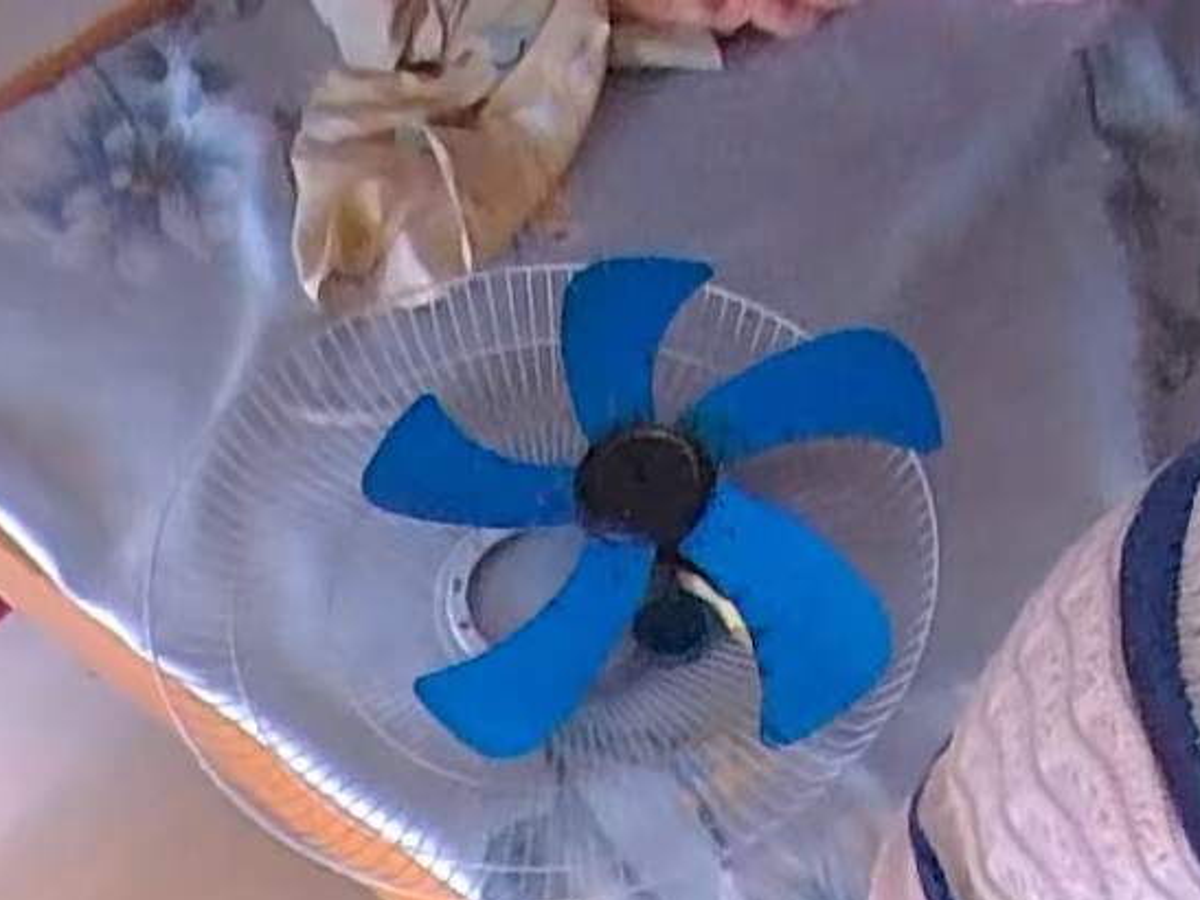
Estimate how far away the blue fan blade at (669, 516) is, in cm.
80.0
